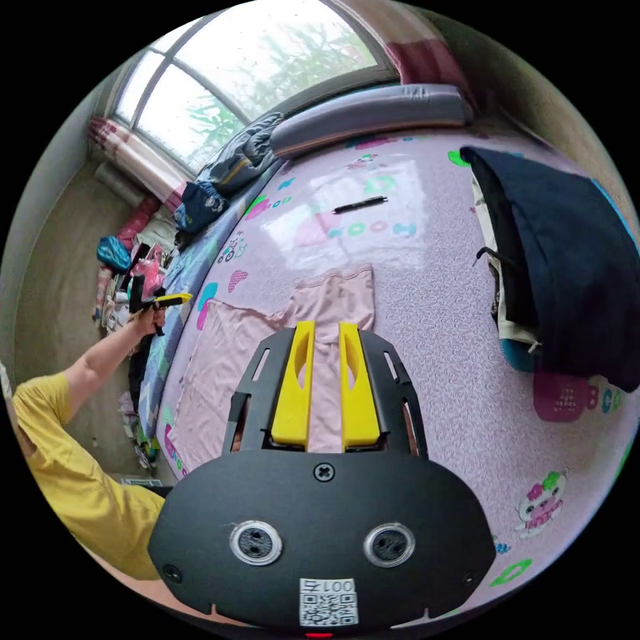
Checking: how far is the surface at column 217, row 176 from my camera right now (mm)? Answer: 1048 millimetres
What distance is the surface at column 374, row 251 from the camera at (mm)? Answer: 470 millimetres
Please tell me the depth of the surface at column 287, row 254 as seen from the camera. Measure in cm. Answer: 64.3 centimetres
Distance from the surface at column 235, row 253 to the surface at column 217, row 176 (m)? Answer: 0.876 metres
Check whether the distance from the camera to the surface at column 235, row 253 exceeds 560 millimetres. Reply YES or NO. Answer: YES
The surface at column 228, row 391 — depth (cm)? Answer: 55.3 centimetres
